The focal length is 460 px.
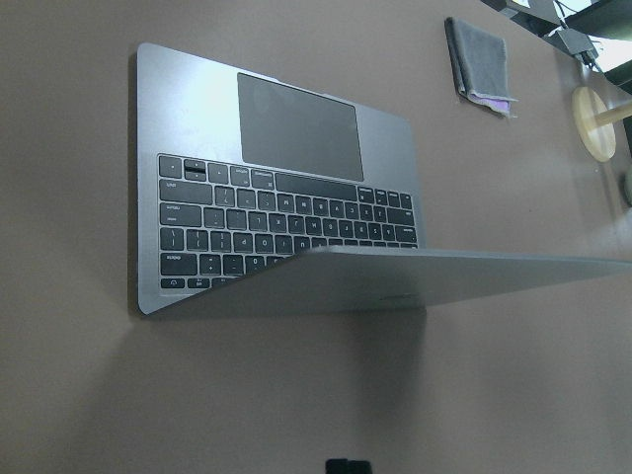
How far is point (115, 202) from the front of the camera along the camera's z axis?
0.32 meters

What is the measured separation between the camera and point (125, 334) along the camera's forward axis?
30.9cm

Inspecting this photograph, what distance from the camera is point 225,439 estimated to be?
0.33 meters

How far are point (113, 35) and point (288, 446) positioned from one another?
13.65 inches

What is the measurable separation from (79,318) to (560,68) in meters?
0.90

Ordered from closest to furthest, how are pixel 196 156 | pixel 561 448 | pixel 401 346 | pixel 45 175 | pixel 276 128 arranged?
1. pixel 45 175
2. pixel 196 156
3. pixel 276 128
4. pixel 401 346
5. pixel 561 448

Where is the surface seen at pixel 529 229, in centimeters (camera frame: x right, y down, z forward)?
(30.3, -1.4, 65.4)

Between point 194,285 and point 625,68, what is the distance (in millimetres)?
1106

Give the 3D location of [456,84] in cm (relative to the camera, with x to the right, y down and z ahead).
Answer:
(19.1, -21.1, 62.5)

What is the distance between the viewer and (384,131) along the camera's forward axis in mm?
501

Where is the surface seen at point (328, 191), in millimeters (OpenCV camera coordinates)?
(11, -46, 431)

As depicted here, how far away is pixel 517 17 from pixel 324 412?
0.89 meters

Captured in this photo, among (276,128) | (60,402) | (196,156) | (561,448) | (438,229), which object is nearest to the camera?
(60,402)

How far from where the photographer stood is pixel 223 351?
0.35m

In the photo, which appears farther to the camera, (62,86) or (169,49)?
(169,49)

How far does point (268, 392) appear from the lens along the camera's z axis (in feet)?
1.18

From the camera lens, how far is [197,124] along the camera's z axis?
1.205 ft

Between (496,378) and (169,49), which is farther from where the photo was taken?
(496,378)

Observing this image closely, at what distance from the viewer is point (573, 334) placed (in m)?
0.66

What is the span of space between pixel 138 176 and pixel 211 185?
5.6cm

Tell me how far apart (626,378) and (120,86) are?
2.683ft

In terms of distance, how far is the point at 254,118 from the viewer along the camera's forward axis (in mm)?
401

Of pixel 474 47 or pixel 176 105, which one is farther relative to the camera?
pixel 474 47
